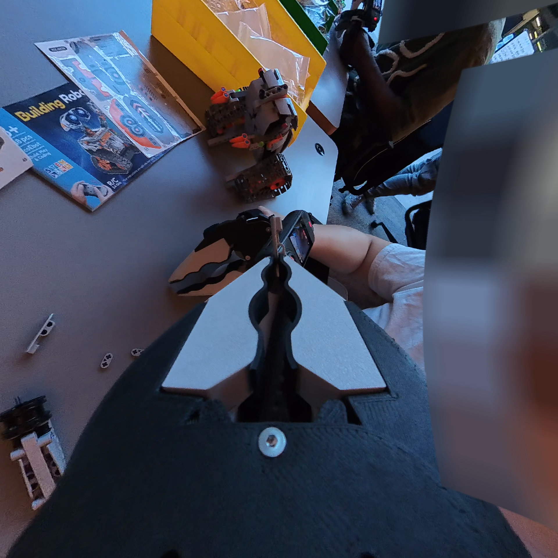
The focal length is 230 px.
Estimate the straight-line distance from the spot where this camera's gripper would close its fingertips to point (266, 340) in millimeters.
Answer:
258

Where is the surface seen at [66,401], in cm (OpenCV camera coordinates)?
(-21.1, 12.1, 23.2)

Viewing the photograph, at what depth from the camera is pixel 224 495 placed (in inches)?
1.70

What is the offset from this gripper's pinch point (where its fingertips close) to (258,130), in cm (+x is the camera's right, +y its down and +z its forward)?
(-2.9, -19.5, 17.7)

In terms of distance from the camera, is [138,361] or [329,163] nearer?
[138,361]

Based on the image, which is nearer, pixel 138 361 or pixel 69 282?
pixel 138 361

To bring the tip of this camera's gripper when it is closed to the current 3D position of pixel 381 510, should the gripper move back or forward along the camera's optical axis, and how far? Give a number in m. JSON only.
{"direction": "back", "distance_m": 0.112}

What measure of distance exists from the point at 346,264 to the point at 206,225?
0.894ft

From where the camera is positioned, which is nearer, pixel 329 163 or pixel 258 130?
pixel 258 130

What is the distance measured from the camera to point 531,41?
2.463m

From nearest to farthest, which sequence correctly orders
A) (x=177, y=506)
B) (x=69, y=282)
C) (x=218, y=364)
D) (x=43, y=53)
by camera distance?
(x=177, y=506)
(x=218, y=364)
(x=69, y=282)
(x=43, y=53)

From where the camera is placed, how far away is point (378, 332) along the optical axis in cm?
8.2

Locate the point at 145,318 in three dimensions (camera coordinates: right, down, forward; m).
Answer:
(-0.164, 0.049, 0.289)

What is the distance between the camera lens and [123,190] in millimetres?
307

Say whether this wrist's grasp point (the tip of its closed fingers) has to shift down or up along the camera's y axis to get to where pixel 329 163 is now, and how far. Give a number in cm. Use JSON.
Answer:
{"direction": "up", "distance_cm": 28.9}

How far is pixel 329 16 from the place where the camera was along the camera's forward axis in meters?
0.621

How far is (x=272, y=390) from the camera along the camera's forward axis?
1.137ft

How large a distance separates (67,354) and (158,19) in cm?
49.4

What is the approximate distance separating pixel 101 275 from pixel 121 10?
0.423 meters

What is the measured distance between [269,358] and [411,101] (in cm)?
92.4

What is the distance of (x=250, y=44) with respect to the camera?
0.423 meters

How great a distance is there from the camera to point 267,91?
11.57 inches

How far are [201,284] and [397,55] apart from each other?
1036 mm

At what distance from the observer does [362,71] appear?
0.761 m

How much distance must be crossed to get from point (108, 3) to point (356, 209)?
196.7 centimetres

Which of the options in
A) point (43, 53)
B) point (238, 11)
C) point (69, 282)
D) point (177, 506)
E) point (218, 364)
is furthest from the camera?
point (238, 11)

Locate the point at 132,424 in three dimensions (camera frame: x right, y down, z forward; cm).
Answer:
(-3.6, 3.5, 5.7)
